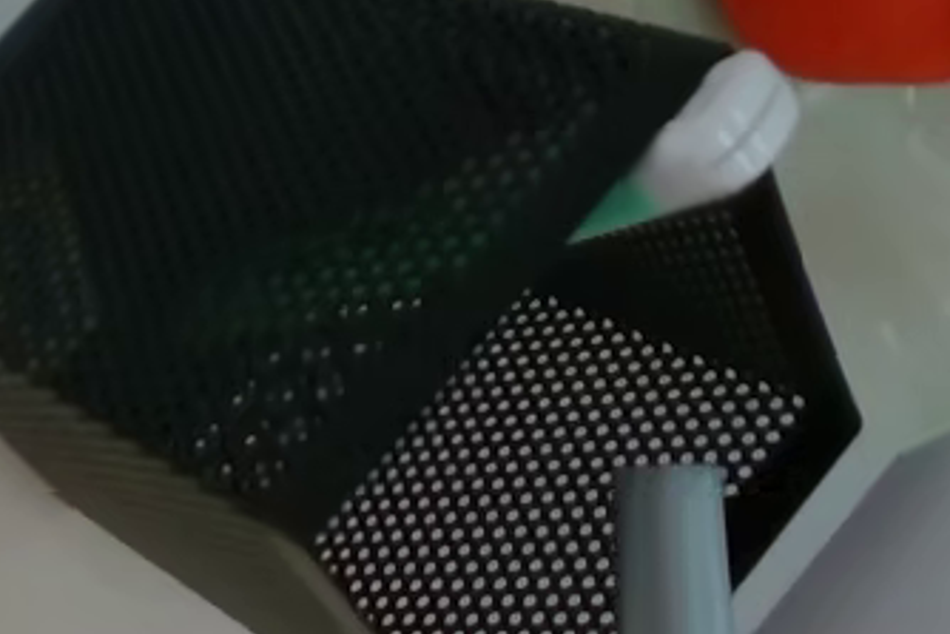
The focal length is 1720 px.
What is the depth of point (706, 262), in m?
0.220
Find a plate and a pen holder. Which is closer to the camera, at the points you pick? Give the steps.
Plate: pixel (937, 248), depth ~ 37.9 cm
Pen holder: pixel (342, 305), depth ~ 18.5 cm
Comparison: 18.5 < 37.9
Answer: pen holder
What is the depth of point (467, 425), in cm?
25.8
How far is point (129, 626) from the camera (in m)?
0.310
